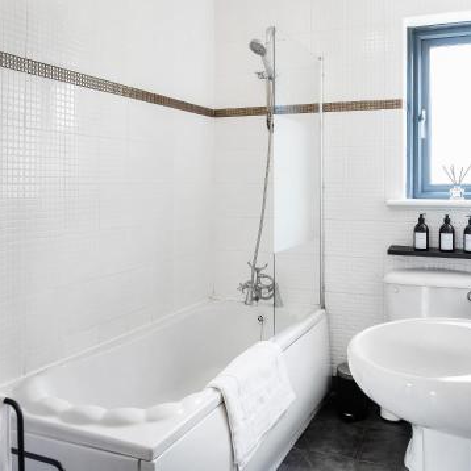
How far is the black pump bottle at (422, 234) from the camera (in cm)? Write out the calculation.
Endpoints: (421, 213), (421, 251)
Actual size ~ 18.6 cm
Size in pixels = 251 - 213 = 38 px
Focal length ~ 570 px
Distance = focal length * actual size / size in pixels = 570 * 18.6 / 38 = 279.0 cm
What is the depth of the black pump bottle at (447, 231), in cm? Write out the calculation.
Endpoints: (447, 214), (447, 252)
Actual size ~ 18.5 cm
Size in pixels = 252 - 214 = 38 px
Distance = focal length * actual size / size in pixels = 570 * 18.5 / 38 = 277.5 cm
